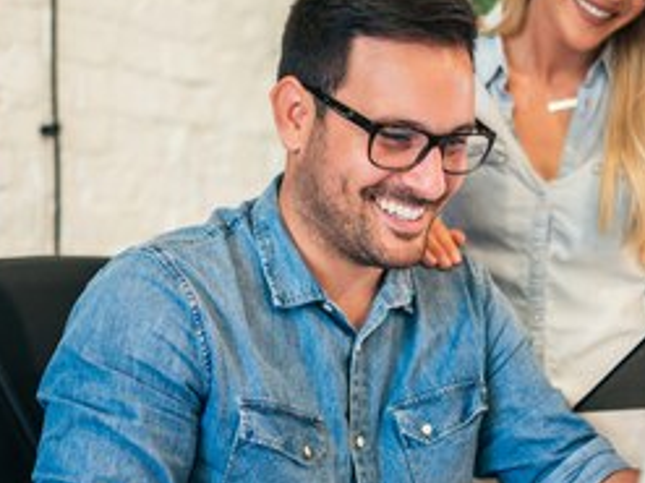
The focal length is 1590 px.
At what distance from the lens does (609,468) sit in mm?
1631

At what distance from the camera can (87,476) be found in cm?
135

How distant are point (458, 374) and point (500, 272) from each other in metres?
0.49

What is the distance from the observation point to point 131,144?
2979 millimetres

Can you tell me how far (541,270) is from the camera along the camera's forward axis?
215cm

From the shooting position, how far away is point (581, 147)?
219 cm

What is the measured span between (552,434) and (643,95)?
2.16ft

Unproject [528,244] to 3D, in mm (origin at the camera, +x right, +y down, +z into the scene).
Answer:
(279, 3, 2148)

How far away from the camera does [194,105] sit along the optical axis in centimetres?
311

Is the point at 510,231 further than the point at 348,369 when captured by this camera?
Yes

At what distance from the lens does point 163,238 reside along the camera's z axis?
158cm

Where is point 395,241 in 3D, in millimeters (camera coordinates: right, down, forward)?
(73, 0, 1580)

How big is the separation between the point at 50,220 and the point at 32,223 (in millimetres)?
41

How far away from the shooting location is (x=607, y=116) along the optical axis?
2189 mm

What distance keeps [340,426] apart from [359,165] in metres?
0.26

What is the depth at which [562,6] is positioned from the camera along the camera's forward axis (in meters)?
2.12

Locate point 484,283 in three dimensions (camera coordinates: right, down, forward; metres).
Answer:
(0.18, 0.05, 1.80)

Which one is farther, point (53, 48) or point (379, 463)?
point (53, 48)

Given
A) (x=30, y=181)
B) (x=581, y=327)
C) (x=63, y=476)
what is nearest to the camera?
(x=63, y=476)

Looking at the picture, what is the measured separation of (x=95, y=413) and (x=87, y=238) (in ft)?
4.95

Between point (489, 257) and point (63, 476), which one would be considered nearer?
point (63, 476)

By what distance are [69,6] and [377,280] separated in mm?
1396

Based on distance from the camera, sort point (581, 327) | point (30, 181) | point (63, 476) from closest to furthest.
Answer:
point (63, 476) < point (581, 327) < point (30, 181)
